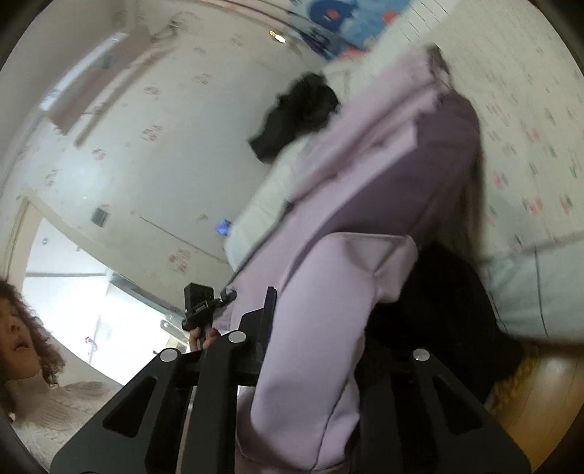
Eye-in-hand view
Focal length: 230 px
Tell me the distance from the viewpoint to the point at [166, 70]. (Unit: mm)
1053 mm
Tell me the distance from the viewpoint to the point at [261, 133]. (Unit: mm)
1136 mm
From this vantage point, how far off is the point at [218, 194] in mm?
1113 mm
